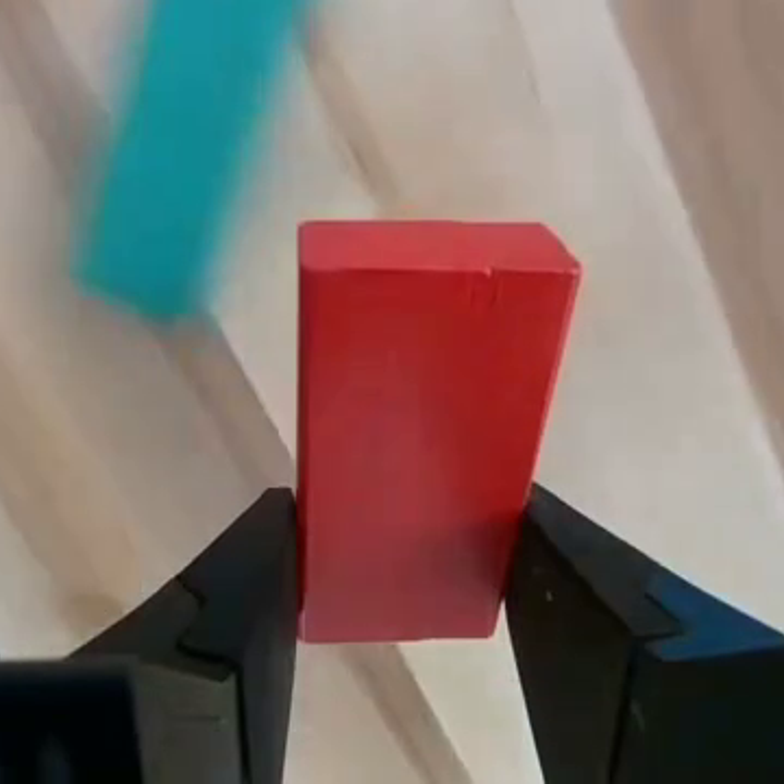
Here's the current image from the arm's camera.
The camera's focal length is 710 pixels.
The breadth of the red block at (434,425) is about 1.1 in.
